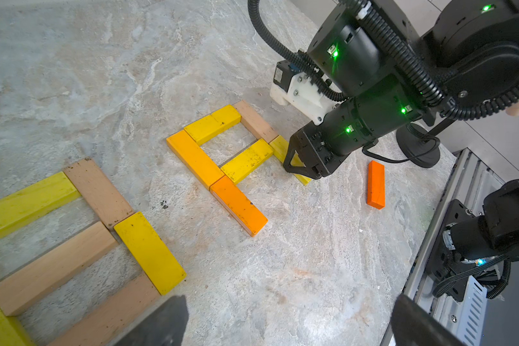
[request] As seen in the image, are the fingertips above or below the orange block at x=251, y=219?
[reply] Below
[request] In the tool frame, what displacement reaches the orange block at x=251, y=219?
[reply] Left 5.0 cm; down 8.8 cm; forward 17.3 cm
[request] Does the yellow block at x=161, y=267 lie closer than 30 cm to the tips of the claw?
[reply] Yes
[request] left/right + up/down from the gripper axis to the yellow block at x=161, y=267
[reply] Left 13.7 cm; down 9.7 cm
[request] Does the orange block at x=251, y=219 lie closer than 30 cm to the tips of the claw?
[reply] Yes
